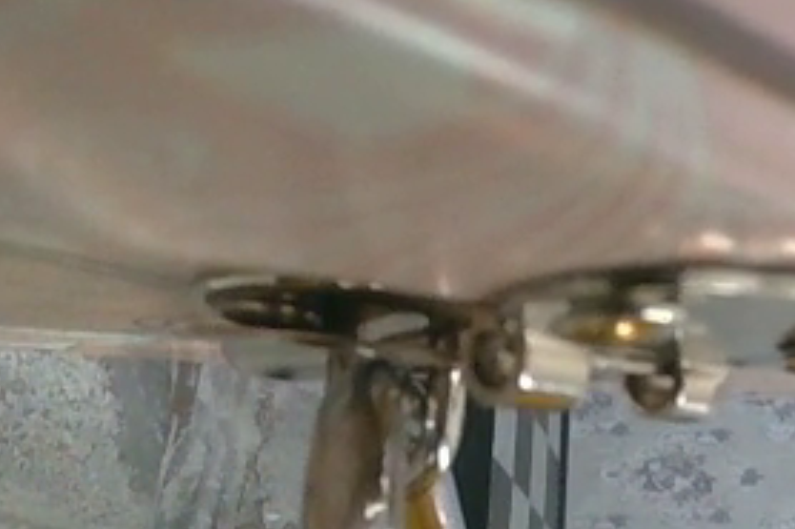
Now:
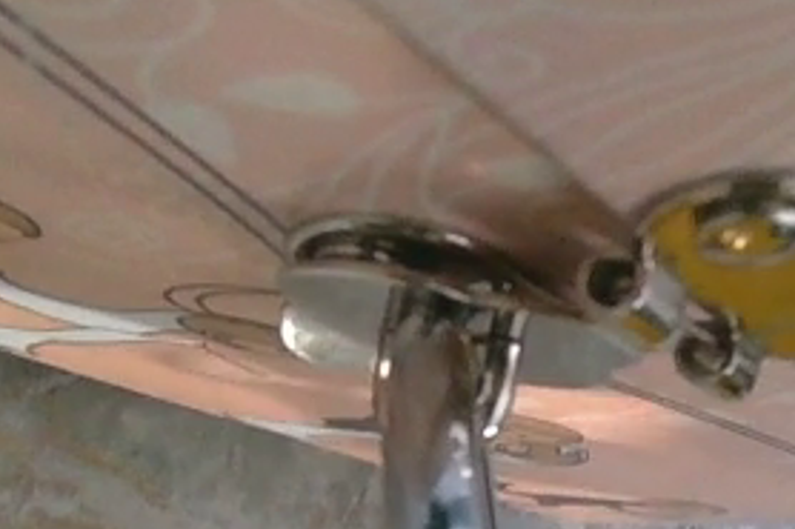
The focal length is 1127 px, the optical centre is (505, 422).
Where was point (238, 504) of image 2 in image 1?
out of view
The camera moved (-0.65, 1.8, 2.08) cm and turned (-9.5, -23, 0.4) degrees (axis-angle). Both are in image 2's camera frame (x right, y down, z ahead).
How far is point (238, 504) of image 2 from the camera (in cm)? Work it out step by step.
Match in image 1: out of view, so can't triangulate
Depth by eye ≈ 14.8 cm
